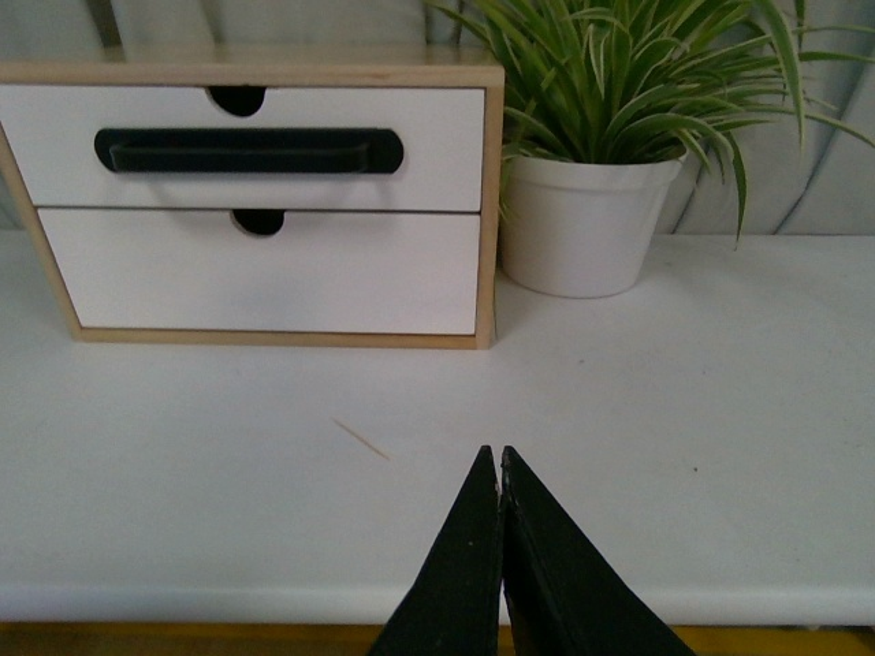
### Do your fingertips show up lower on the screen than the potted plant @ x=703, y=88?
yes

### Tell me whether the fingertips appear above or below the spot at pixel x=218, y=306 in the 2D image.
below

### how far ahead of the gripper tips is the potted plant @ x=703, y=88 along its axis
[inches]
around 15.6 in

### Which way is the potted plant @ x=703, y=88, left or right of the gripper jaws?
right

